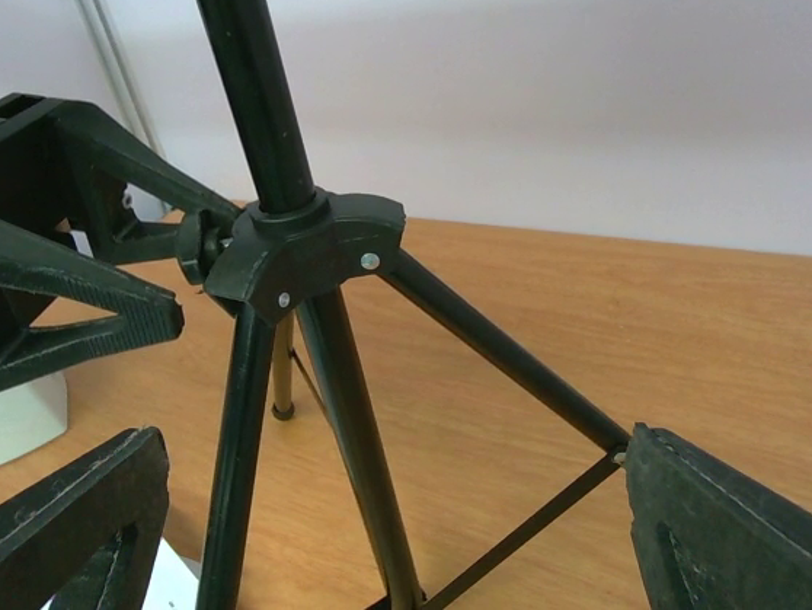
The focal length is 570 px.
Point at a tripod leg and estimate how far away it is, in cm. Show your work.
Position in the image: (248, 376)
Opposite edges: (216, 456), (255, 461)
Span in the image = √((255 − 216)² + (461 − 456)²) = 39 px
True span ≈ 1.2 cm
Distance from the camera = focal length × true span / span in the image = 570 × 1.2 / 39 = 17.5 cm
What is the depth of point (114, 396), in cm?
54.6
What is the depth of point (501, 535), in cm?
36.3
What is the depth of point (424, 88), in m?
0.66
